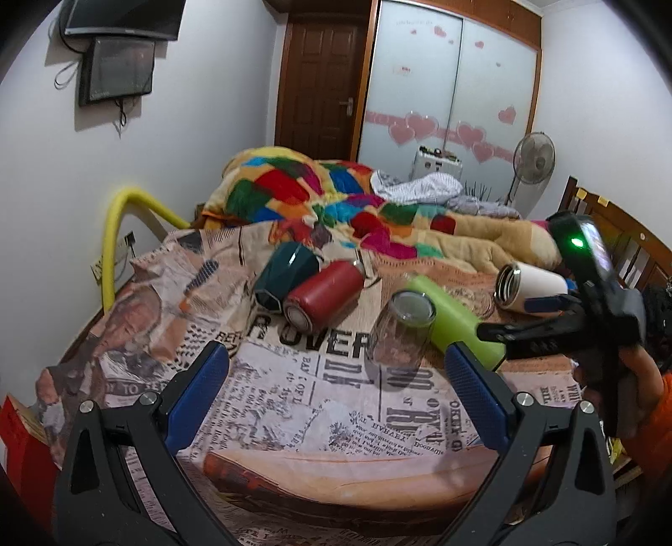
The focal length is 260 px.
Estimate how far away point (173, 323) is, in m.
0.376
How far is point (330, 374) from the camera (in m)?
0.277
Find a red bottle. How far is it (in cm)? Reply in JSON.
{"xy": [318, 300], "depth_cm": 29.9}
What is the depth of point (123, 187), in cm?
85.6
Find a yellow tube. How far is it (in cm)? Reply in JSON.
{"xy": [136, 196], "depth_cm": 92.2}
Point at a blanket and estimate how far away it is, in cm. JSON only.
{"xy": [278, 185], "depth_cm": 72.7}
